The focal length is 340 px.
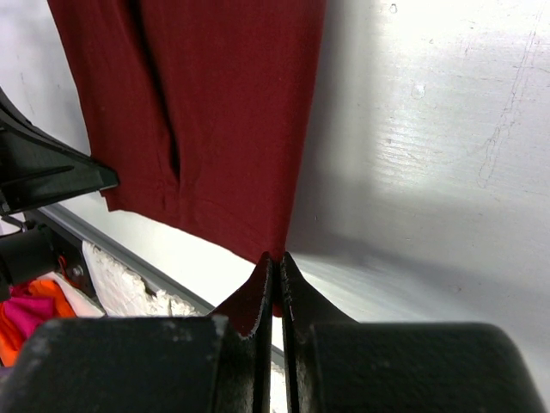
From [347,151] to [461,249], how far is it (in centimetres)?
6.0

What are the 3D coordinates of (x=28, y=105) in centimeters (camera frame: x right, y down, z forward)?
(-28.7, -12.1, 37.8)

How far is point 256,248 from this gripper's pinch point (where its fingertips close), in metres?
0.04

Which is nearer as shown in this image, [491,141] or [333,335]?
[333,335]

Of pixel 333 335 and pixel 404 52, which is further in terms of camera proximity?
pixel 404 52

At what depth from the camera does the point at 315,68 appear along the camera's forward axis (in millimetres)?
135

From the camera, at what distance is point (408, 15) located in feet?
0.38

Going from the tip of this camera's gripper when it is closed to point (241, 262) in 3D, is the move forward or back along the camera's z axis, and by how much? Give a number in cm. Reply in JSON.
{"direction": "forward", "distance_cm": 7.2}

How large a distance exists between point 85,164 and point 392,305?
9.10 inches

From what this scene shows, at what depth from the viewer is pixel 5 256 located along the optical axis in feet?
1.29

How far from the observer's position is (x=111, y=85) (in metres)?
0.24

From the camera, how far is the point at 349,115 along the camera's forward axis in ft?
0.46

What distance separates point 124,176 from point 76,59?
0.308ft

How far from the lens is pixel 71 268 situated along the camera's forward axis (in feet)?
1.36

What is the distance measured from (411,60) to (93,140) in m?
0.25

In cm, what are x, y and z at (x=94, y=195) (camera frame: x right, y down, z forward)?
(-19.1, -1.6, 34.0)

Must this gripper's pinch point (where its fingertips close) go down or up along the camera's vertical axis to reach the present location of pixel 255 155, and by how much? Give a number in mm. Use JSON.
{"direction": "up", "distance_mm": 46}

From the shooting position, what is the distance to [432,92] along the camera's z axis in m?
0.12

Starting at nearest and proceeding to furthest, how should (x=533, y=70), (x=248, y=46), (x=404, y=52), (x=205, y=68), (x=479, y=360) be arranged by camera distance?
(x=479, y=360) → (x=533, y=70) → (x=404, y=52) → (x=248, y=46) → (x=205, y=68)

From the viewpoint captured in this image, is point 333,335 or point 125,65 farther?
point 125,65

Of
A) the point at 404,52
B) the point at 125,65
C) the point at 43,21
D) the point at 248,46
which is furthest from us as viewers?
the point at 43,21

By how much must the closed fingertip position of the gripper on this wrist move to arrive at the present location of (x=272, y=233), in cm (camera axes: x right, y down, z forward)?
(-0.3, -0.7, 1.7)

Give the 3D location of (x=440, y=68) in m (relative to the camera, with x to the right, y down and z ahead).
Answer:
(0.054, -0.049, 0.115)

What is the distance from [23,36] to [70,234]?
212 millimetres

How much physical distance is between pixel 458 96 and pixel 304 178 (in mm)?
75

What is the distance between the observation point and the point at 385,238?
149 millimetres

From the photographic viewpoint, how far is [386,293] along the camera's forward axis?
0.16 meters
